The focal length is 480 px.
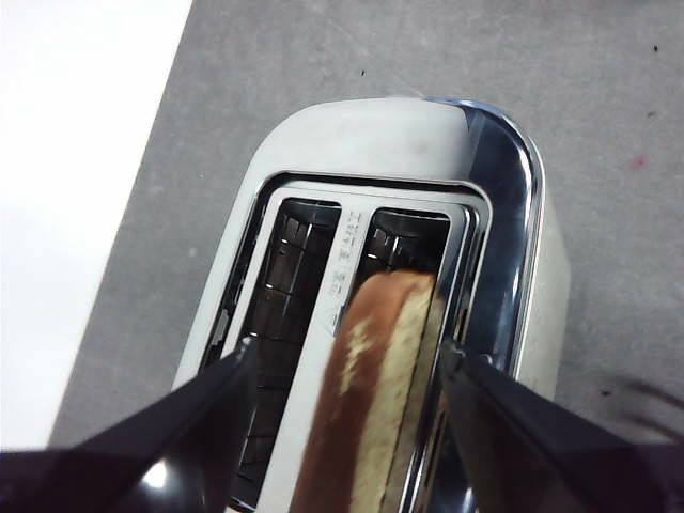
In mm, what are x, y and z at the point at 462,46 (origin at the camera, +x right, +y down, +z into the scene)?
(99, -187, 432)

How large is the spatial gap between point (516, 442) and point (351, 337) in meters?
0.071

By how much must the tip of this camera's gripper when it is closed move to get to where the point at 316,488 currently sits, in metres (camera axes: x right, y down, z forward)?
(-0.010, 0.040, 0.008)

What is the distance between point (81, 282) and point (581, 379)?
508 millimetres

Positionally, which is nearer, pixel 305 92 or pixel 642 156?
pixel 642 156

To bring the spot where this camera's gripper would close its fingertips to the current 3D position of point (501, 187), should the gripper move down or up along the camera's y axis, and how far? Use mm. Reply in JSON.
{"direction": "up", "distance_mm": 55}

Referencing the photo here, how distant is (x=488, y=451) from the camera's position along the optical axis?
0.327 feet

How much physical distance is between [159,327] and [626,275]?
42.8 centimetres

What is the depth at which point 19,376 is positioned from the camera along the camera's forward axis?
19.69 inches

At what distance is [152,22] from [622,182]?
0.544 m

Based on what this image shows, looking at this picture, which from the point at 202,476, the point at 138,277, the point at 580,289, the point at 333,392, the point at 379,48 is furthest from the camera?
the point at 138,277

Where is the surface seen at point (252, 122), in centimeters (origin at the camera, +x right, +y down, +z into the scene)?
(-10.5, -14.5, 52.4)

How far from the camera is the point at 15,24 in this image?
458 millimetres

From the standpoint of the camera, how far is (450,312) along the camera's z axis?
7.43 inches

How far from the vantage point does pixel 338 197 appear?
23.4 centimetres

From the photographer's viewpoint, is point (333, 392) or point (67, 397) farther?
point (67, 397)

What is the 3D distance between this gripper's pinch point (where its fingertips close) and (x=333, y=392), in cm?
2.0

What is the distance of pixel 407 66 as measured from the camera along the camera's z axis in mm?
452

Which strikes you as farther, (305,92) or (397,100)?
(305,92)

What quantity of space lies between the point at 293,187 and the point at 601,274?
22.5 cm

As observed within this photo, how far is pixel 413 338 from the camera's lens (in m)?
0.170

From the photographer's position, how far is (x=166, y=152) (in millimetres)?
574

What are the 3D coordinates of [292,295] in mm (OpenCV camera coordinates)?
(-31, 21, 261)

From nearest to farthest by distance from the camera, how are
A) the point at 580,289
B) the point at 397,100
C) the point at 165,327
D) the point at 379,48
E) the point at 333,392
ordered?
the point at 333,392, the point at 397,100, the point at 580,289, the point at 379,48, the point at 165,327

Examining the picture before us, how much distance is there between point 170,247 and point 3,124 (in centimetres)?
18.9

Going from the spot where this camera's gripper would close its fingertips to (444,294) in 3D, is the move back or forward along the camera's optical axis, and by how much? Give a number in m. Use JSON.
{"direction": "forward", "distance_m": 0.059}

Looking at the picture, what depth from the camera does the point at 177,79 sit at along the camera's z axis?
1.966ft
